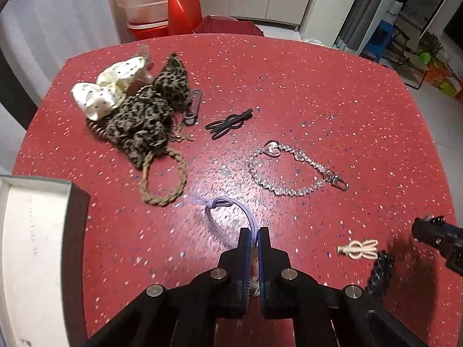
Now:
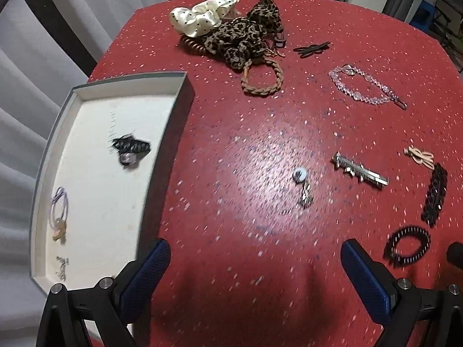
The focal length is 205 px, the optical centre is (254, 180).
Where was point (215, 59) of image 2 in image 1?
[118, 148]
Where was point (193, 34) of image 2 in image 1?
[95, 117]
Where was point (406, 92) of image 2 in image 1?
[351, 163]
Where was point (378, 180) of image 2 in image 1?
hidden
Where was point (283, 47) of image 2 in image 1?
[194, 124]
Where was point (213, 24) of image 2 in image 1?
[112, 104]
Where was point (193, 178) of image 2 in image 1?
[107, 298]
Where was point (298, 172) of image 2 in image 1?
hidden
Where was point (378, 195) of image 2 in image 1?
hidden
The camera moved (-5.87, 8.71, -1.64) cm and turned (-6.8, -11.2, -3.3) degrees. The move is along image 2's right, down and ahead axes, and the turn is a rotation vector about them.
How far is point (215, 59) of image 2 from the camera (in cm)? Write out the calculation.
Same point in image 1: (118, 148)
Lens distortion: too large to triangulate
Depth by eye ≈ 22.4 cm
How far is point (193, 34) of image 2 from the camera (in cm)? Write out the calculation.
Same point in image 1: (95, 117)
Lens distortion: too large to triangulate
Depth by eye ≈ 20.5 cm
